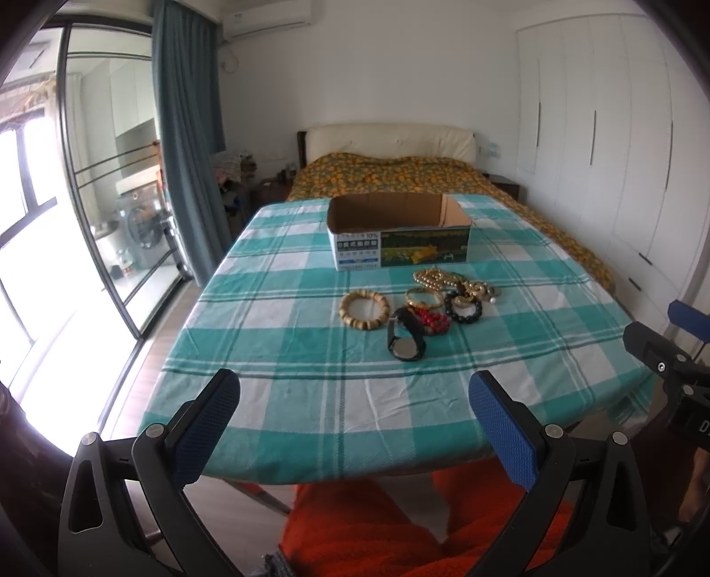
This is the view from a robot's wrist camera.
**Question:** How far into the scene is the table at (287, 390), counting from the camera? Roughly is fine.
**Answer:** 32cm

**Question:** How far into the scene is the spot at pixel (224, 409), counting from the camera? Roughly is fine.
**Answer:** 9cm

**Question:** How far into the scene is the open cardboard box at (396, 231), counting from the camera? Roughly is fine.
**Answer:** 49cm

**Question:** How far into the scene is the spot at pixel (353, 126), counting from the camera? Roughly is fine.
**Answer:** 220cm

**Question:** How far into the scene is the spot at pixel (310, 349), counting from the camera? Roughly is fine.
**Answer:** 38cm

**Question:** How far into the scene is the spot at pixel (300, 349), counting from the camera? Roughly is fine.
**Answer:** 38cm

